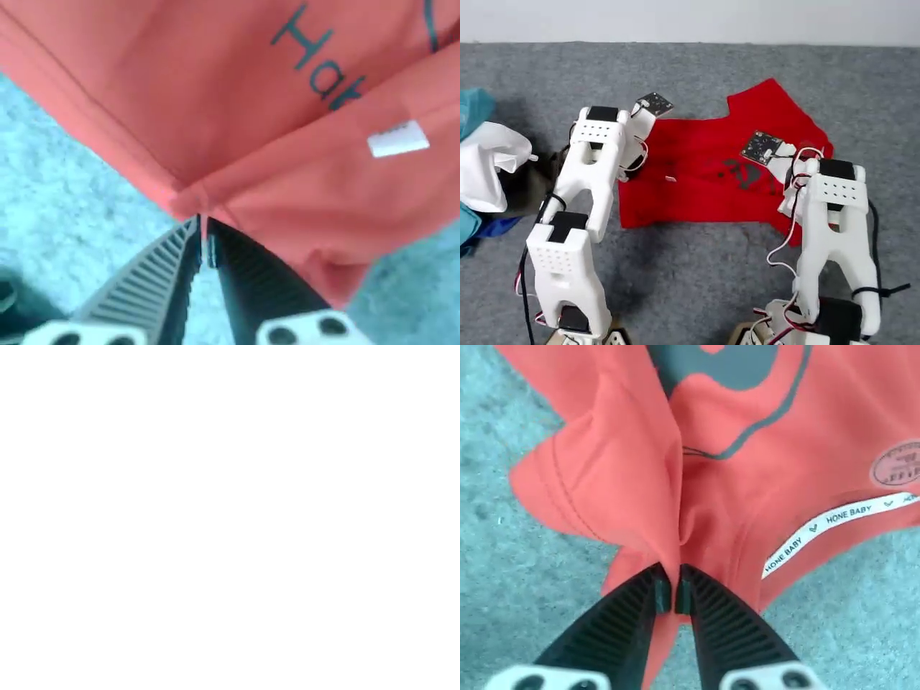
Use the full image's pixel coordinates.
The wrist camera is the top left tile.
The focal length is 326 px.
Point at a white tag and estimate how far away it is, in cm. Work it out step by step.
Location: (397, 139)
Edges: (395, 127), (400, 153)
Span in the image = √((400 - 395)² + (153 - 127)²) = 26 px
Actual span ≈ 1.1 cm
Distance = focal length · actual span / span in the image = 326 · 1.1 / 26 = 13.8 cm
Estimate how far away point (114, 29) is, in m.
0.122
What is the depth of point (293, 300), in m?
0.088
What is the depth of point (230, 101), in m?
0.136
